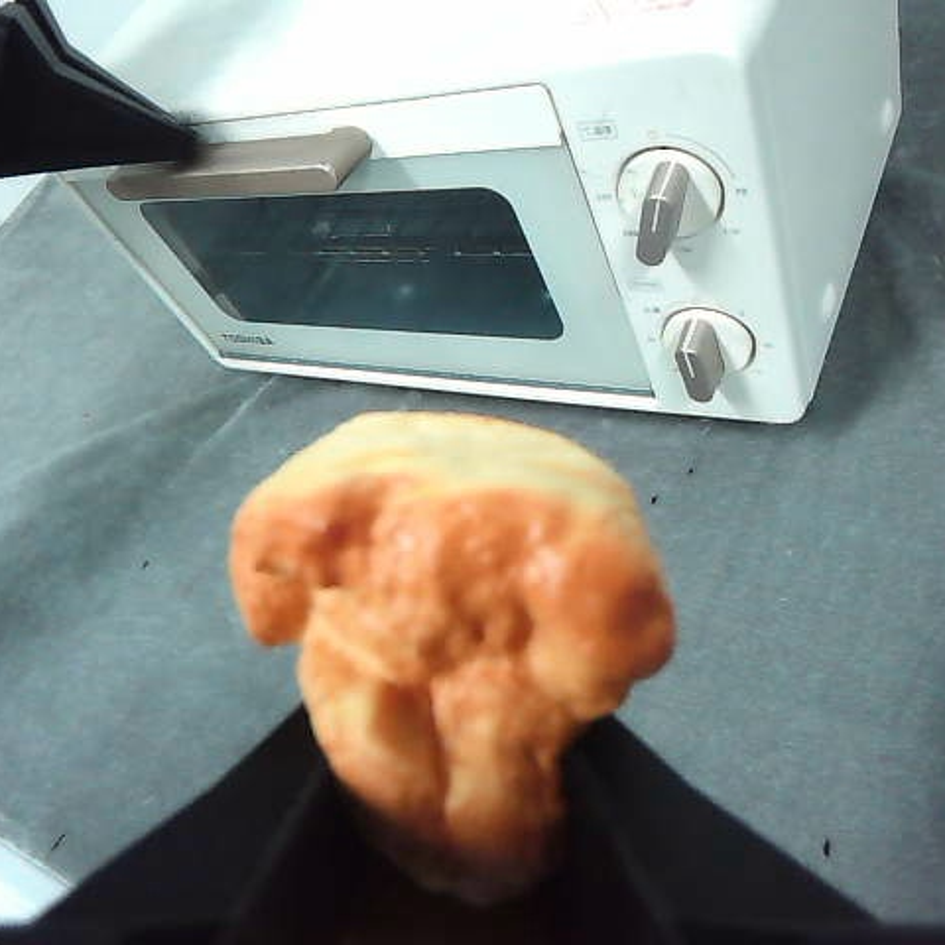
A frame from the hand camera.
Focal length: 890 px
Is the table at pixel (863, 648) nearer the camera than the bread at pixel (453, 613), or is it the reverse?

bread

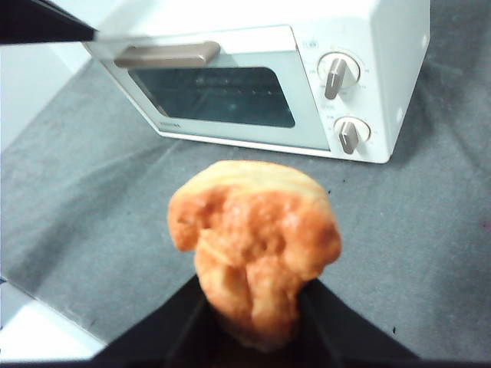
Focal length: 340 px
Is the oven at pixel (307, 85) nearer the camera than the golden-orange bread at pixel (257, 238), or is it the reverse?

golden-orange bread

